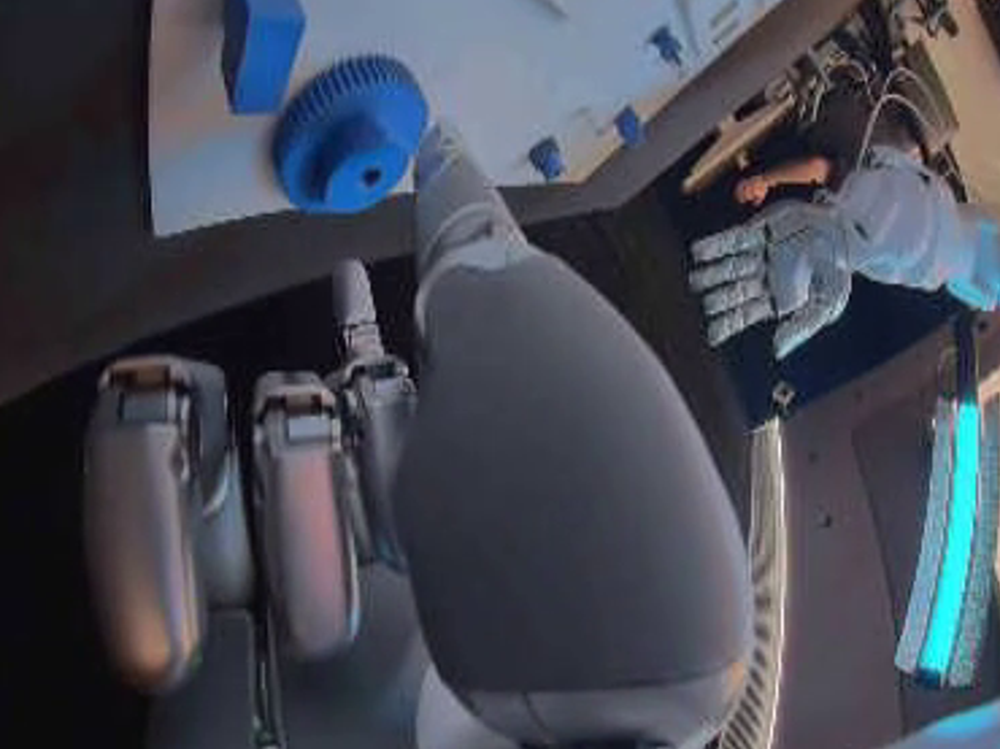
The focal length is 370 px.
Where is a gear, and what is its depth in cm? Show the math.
Location: (352, 131)
Endpoints: (289, 198), (413, 74)
Apparent span = sqrt((413 - 289)**2 + (198 - 74)**2) = 175 px
Real span ~ 5.7 cm
Distance = focal length * real span / apparent span = 370 * 5.7 / 175 = 12.1 cm
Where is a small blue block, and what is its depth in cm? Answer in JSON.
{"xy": [260, 31], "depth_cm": 5.4}
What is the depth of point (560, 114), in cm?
22.3
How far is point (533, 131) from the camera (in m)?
0.224
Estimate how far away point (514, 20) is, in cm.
12.4
